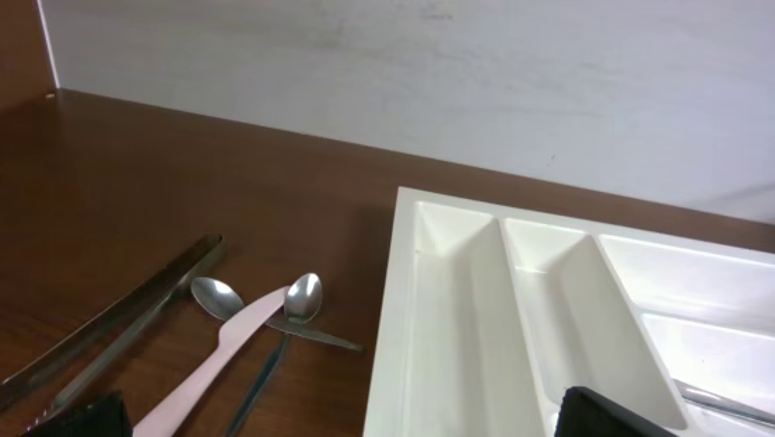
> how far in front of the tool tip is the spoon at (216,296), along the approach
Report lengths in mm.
210 millimeters
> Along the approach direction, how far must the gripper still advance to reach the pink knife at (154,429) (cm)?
11.1 centimeters
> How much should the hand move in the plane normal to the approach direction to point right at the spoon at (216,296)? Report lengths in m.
0.095 meters to the left and 0.100 meters down
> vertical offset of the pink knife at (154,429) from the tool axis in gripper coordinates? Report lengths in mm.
125 millimeters down
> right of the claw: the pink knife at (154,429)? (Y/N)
N
